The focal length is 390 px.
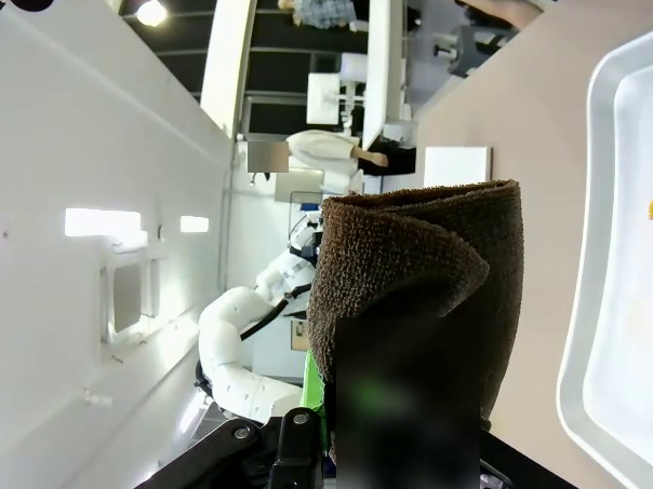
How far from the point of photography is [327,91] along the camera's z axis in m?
4.781

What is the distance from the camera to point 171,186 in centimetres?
359.0

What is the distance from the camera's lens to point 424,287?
0.115 m

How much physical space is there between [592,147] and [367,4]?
13.321 ft

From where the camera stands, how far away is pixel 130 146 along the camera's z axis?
9.055ft

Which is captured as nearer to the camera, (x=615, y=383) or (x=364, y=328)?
(x=364, y=328)

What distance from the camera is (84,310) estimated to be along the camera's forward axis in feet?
7.241

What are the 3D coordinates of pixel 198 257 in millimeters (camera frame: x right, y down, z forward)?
(-1480, 145, 4409)

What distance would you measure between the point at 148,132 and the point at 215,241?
7.413ft

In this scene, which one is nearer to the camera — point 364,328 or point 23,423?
point 364,328

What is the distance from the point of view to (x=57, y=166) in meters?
1.897

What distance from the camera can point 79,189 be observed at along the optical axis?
2.140m

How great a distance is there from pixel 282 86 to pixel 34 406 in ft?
16.346

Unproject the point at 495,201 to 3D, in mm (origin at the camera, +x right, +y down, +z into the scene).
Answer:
(54, -14, 119)

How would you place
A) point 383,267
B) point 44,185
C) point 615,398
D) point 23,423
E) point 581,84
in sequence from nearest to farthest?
point 383,267, point 615,398, point 581,84, point 23,423, point 44,185

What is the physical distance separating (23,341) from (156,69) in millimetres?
2493

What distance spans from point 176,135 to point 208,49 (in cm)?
198.1

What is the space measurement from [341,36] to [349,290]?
5887 millimetres

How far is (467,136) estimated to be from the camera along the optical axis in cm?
69.8

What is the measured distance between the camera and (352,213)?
11.7 centimetres

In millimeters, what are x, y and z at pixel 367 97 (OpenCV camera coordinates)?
(217, -790, 2018)

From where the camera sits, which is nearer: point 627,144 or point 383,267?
point 383,267

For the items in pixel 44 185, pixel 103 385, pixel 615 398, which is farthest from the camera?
pixel 103 385
